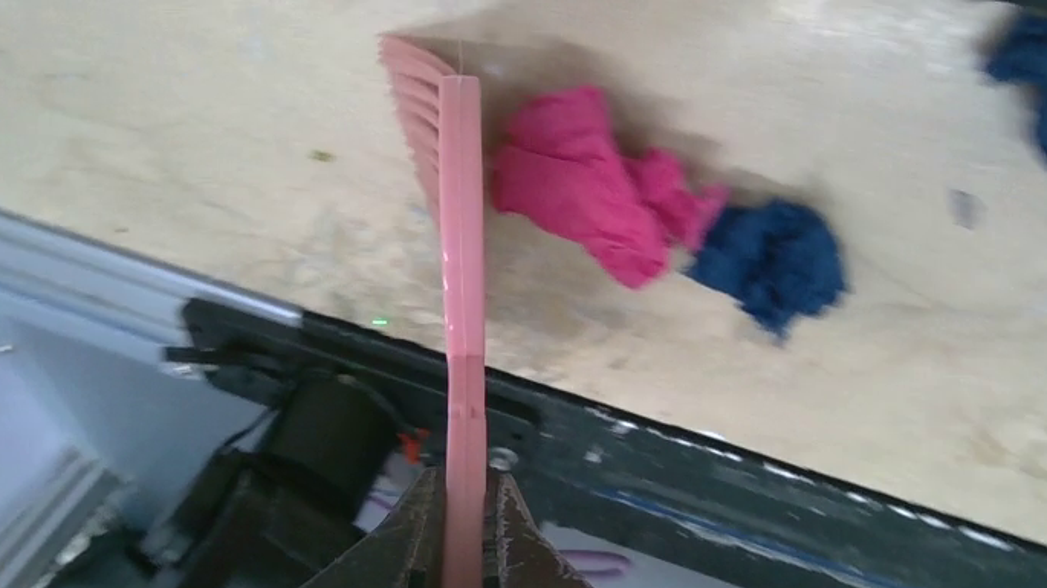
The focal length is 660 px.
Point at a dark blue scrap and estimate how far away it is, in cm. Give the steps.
Location: (771, 263)
Edges: (718, 220), (835, 301)
Size in the image = √((835 - 718)² + (301 - 220)²) = 142 px
Real size ≈ 4.7 cm
Depth = focal length × real size / size in the image = 660 × 4.7 / 142 = 21.8 cm
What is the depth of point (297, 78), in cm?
23.1
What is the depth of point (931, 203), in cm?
19.4
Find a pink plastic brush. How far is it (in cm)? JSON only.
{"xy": [454, 179], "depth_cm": 15.1}
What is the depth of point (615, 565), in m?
0.404
